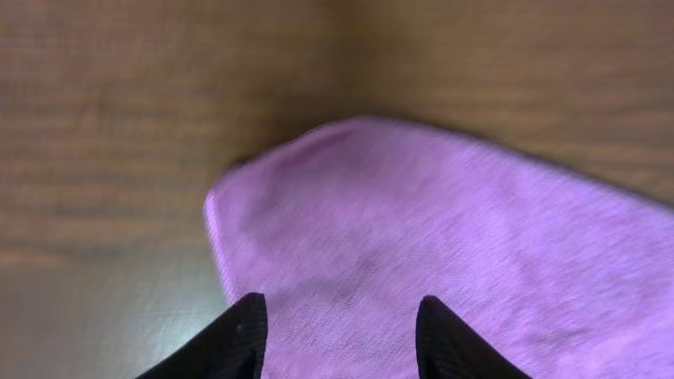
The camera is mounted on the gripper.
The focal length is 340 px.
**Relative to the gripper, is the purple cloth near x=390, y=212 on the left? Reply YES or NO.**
NO

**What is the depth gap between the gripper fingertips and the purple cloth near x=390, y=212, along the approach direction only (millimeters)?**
about 86 millimeters

